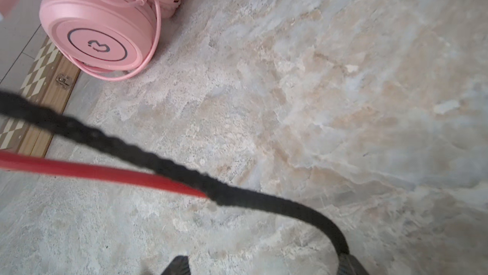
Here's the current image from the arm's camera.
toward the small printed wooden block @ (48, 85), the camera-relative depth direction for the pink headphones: farther
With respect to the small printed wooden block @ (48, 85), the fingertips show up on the right side of the frame.
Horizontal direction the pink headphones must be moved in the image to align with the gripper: right.
